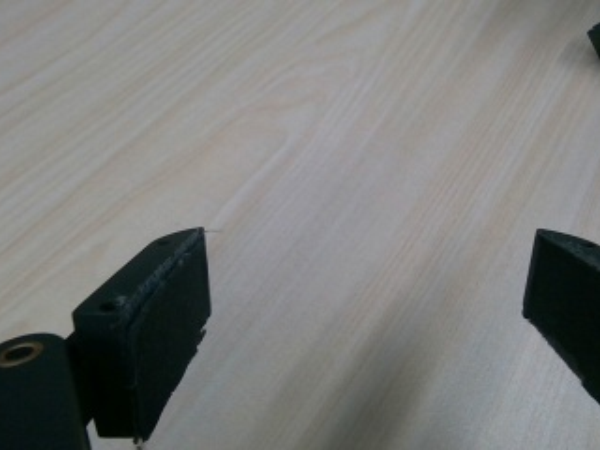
Point (109,244) sits 0.171m from the camera.
The straight-line distance between point (81,75) and point (182,184) is 0.095m.
Of the two, point (160,130) and point (383,231), the one nearest the camera is point (383,231).
